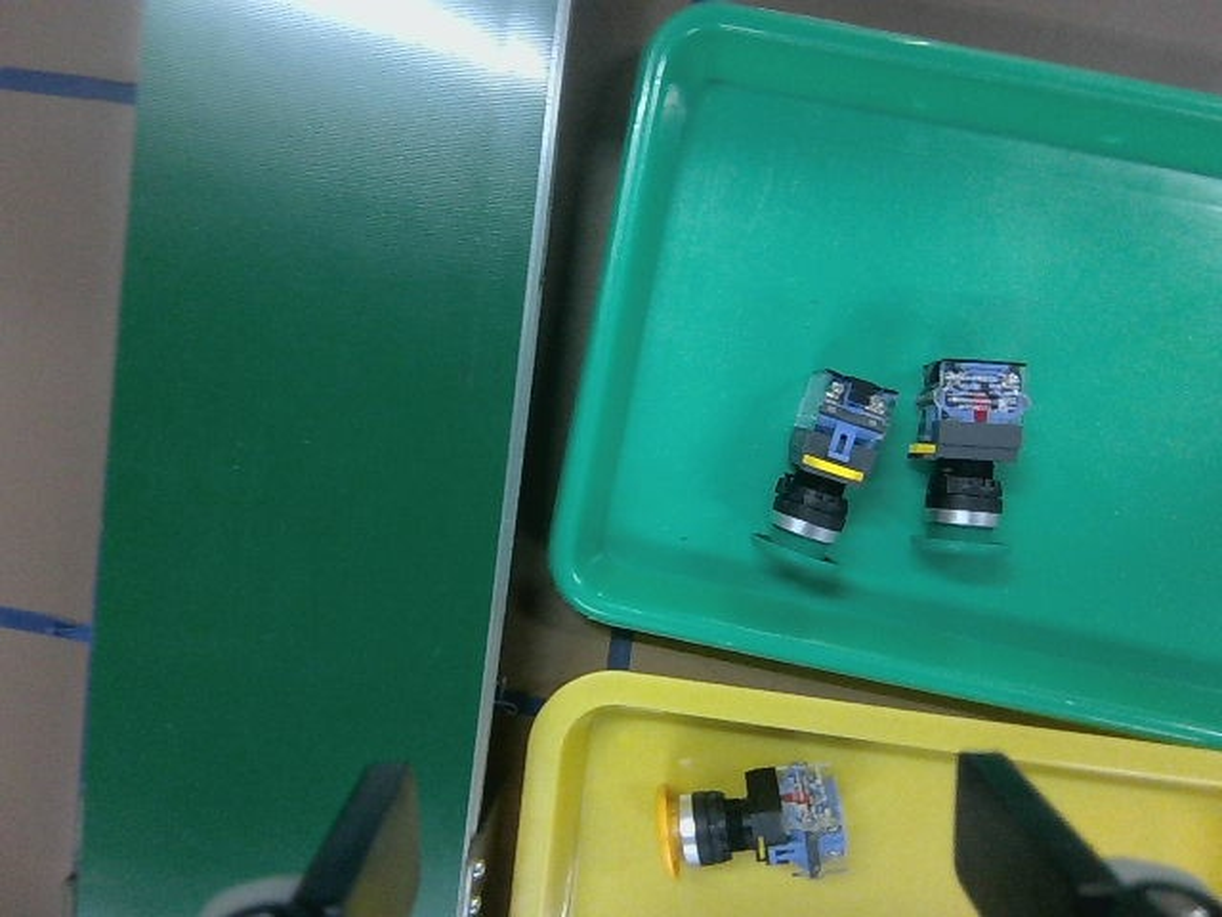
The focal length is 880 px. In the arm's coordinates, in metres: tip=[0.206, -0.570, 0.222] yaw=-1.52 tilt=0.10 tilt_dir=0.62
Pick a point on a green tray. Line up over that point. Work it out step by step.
Green tray: pixel (871, 205)
Where the gripper would land: (672, 590)
Error right in the image ≈ 0.085 m
Error up in the image ≈ 0.161 m
Image right, in the arm's axes = (cos(yaw), sin(yaw)) = (cos(-1.52), sin(-1.52)) = (0.051, -0.999)
Image up, in the arm's axes = (-sin(yaw), cos(yaw)) = (0.999, 0.051)
Move = error right × image right + error up × image up = 0.085 × (0.051, -0.999) + 0.161 × (0.999, 0.051) = (0.165, -0.077) m
Goal = tip + move = (0.206, -0.570) + (0.165, -0.077) = (0.371, -0.647) m
Length of the move = √(0.165² + (-0.077)²) = 0.182 m
Lined up before moving (within 0.02 m)? 0.182 ≥ 0.02, so no
